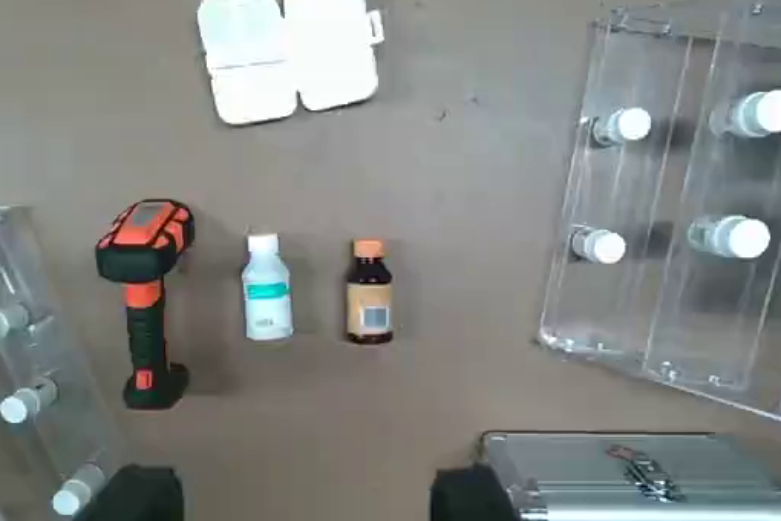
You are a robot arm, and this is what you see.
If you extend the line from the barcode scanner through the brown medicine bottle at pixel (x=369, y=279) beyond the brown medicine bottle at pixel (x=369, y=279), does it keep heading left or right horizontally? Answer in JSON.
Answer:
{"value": "right"}
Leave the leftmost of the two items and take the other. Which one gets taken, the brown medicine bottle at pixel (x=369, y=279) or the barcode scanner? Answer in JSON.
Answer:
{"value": "the brown medicine bottle"}
